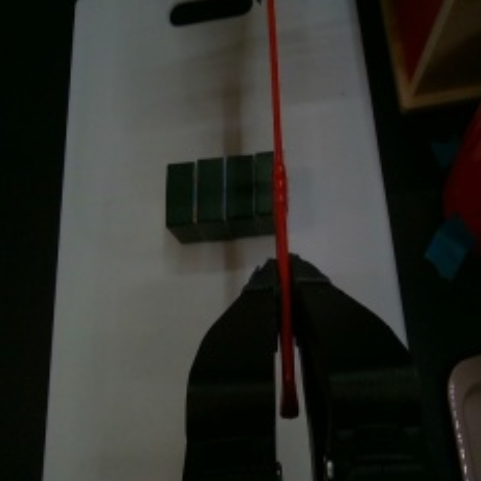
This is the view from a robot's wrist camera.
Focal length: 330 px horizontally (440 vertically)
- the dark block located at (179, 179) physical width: 1.9 cm.
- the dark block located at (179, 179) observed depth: 23.1 cm.
